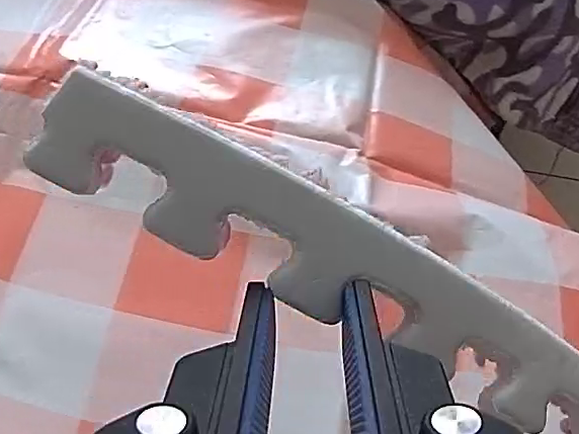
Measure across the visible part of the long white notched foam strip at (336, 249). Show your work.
Actual size ≈ 2.3 cm
Endpoints: (304, 311), (358, 208)
Size in the image = √((358 − 304)² + (311 − 208)²) = 116 px
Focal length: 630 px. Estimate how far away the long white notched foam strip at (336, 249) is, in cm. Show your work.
Depth = focal length × actual size ÷ size in the image = 630 × 2.3 ÷ 116 = 12.5 cm
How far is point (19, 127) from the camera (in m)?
0.332
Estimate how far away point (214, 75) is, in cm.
37.4
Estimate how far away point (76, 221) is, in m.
0.306
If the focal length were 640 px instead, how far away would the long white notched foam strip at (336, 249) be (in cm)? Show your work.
Depth = focal length × actual size ÷ size in the image = 640 × 2.3 ÷ 116 = 12.7 cm
